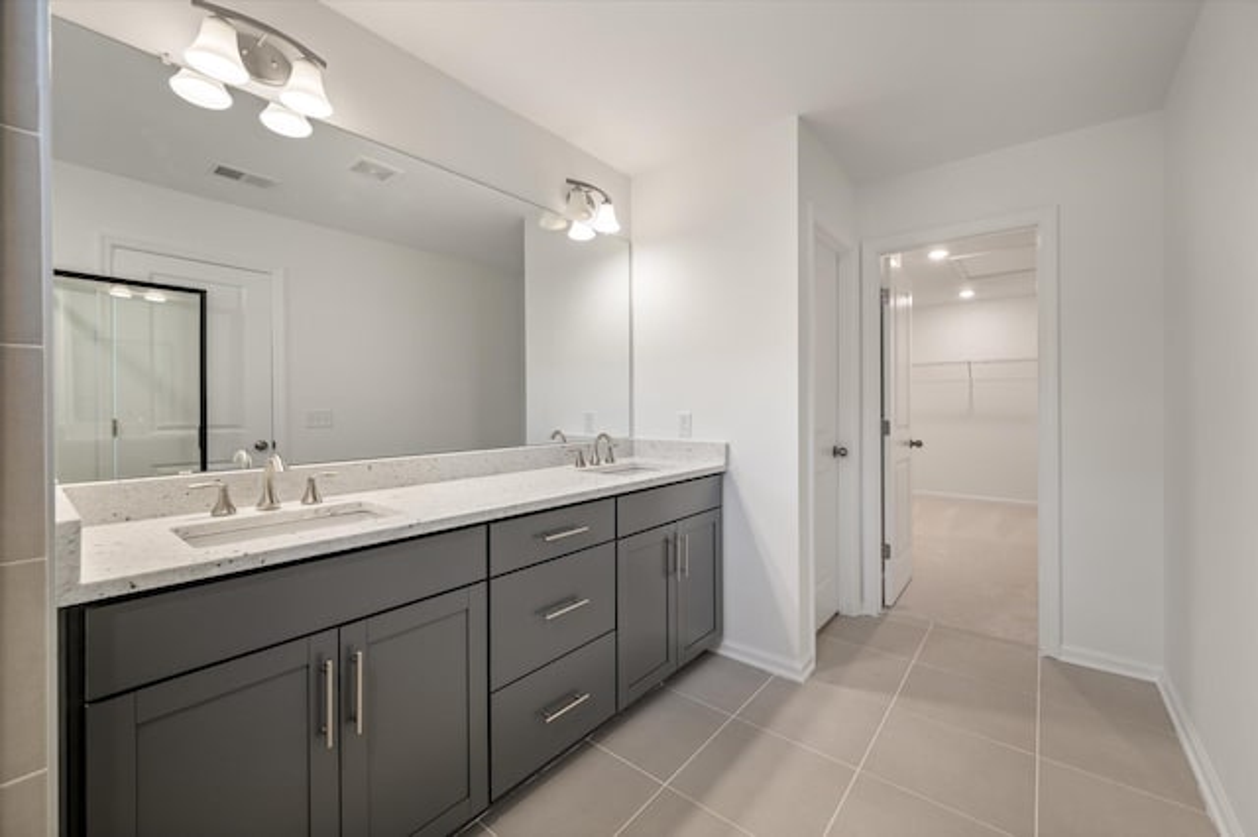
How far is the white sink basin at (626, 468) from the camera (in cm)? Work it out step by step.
Endpoints: (586, 471), (658, 466)
Physical size: about 34.5 cm
Size in pixels = sqrt((658 - 586)^2 + (471 - 466)^2) = 72 px
Focal length: about 520 px
Distance = focal length * physical size / size in pixels = 520 * 34.5 / 72 = 249.2 cm
